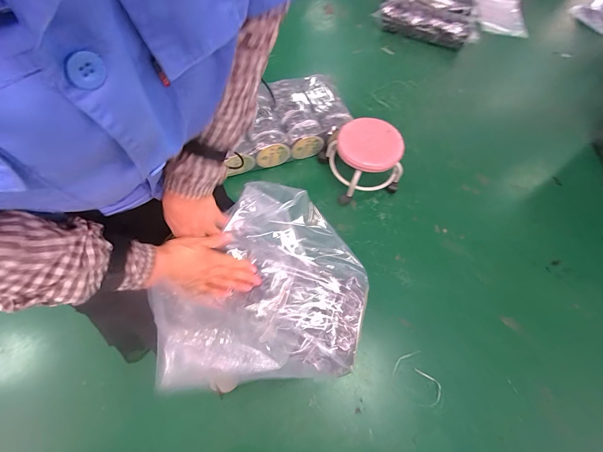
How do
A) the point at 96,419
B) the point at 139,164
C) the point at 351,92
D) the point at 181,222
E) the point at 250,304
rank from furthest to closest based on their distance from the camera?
the point at 351,92 → the point at 96,419 → the point at 250,304 → the point at 181,222 → the point at 139,164

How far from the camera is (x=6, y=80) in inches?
5.31

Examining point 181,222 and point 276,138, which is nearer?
point 181,222

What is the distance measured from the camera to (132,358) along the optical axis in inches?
28.21

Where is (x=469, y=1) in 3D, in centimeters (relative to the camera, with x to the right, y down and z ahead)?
(103.6, -138.7, 186.1)

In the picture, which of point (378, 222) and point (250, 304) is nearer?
point (250, 304)

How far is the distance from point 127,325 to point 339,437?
0.778 m

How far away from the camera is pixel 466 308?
115.2cm

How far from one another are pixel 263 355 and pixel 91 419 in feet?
4.135

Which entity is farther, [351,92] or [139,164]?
[351,92]

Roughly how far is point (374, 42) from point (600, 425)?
206.1cm

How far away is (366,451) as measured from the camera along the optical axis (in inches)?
37.13

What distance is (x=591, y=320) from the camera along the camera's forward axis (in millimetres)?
1264

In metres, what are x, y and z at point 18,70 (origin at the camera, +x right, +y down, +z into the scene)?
(-0.128, -0.070, 0.136)

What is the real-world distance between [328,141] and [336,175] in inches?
6.78

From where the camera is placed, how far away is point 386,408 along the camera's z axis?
1.010m

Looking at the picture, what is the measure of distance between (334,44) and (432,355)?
204.0 cm

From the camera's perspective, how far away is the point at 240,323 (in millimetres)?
503

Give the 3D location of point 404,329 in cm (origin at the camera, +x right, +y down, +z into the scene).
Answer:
(38.0, 38.4, 112.0)

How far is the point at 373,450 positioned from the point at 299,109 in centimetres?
132.1

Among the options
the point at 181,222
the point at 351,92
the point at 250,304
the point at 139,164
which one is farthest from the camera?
the point at 351,92

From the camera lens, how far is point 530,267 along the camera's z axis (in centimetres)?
145.7

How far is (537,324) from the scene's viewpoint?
4.831 ft
